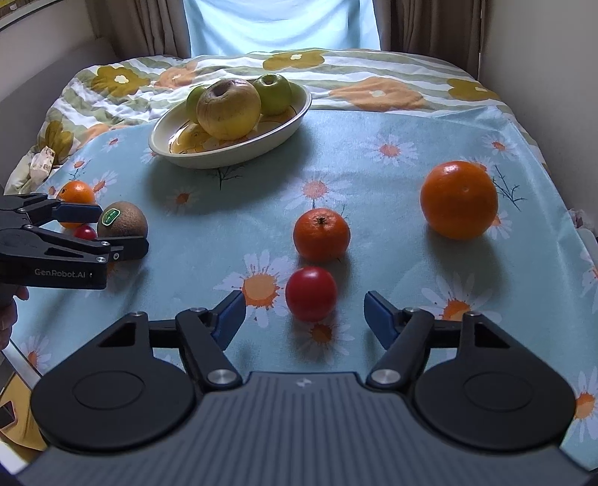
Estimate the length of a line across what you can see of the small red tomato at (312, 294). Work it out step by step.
Real size ≈ 2.6 cm
Opposite edges: (285, 294), (336, 294)
Size in the image = 336 - 285 = 51 px
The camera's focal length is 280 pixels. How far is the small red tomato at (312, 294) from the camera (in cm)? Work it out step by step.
Distance from the camera = focal length * real size / size in the image = 280 * 2.6 / 51 = 14.3 cm
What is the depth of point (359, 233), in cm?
20.4
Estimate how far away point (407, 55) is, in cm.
101.5
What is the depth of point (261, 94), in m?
0.290
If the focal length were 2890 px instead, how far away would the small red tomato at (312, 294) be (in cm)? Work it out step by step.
Distance from the camera = focal length * real size / size in the image = 2890 * 2.6 / 51 = 147.3 cm
